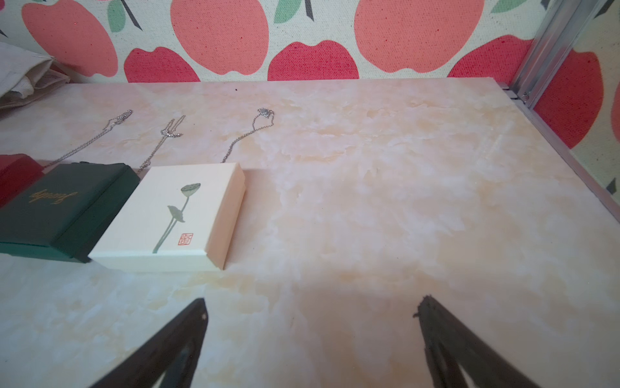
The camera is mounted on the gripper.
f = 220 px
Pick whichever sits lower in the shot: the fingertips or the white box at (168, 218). the fingertips
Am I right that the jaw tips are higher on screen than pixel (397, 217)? no
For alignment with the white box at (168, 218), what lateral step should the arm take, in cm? 11.2 cm left
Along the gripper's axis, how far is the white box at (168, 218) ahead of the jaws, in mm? 77 mm
